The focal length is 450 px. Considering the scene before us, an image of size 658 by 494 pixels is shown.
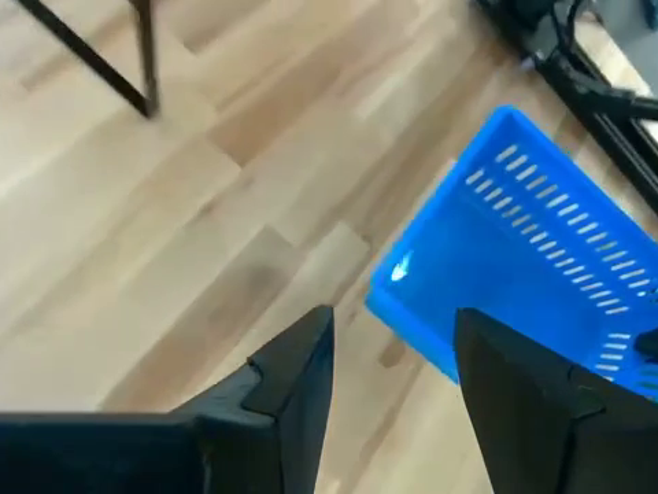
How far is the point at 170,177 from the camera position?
34.4 cm

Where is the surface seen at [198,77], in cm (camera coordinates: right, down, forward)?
(-10.6, -13.8, 37.0)

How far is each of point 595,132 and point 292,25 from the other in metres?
0.413

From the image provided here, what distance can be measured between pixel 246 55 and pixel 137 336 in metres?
0.247

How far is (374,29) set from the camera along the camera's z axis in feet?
1.487

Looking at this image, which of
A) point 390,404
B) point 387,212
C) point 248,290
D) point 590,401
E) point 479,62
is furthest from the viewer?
point 479,62

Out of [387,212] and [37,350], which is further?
[387,212]

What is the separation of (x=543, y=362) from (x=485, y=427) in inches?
0.83

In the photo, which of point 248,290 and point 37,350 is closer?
point 37,350

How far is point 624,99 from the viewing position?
1.664ft

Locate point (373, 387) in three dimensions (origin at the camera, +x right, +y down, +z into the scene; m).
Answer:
(0.038, 0.118, 0.370)

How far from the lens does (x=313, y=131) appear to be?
1.313ft

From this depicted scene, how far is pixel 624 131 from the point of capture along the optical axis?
565mm

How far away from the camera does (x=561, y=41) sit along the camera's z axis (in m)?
0.513

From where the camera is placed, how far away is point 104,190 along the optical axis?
0.325m

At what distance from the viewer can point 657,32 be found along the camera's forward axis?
227.9 cm

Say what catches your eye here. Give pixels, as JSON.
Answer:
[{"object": "blue basket", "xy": [538, 276]}]

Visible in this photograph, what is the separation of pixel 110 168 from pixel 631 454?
350 millimetres
